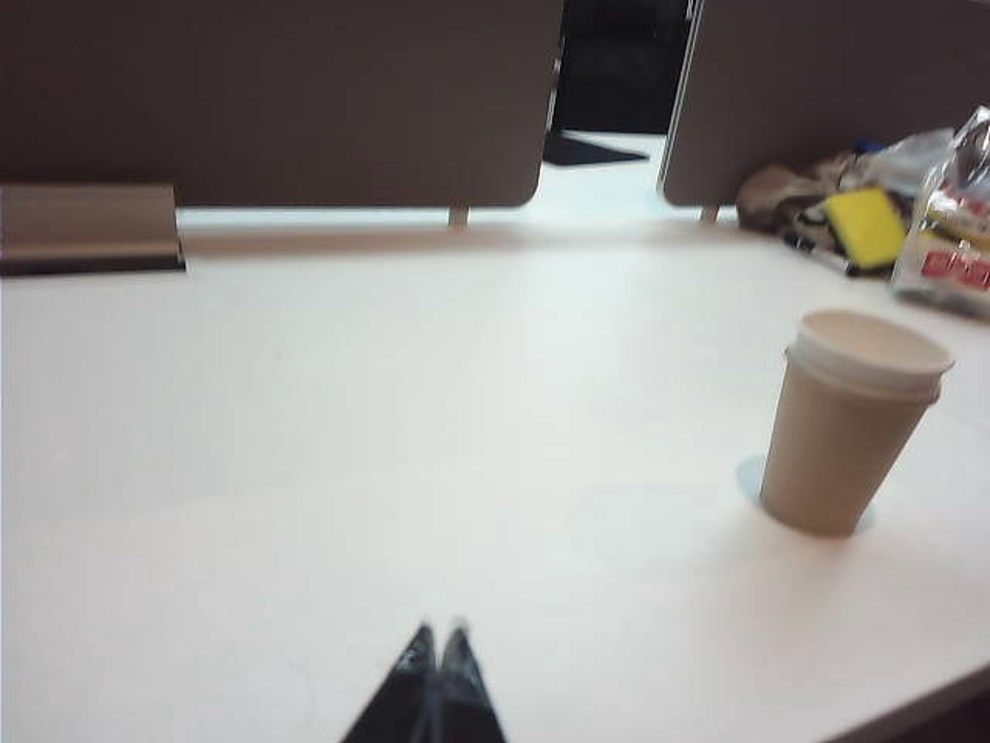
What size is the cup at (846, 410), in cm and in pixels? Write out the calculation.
Physical span ≈ 12.1 cm
Edge pixels: (797, 527), (885, 320)
Span in pixels = sqrt((885 - 797)^2 + (527 - 320)^2) = 225 px
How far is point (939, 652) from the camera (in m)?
0.321
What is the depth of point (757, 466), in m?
0.446
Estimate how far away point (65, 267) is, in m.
0.606
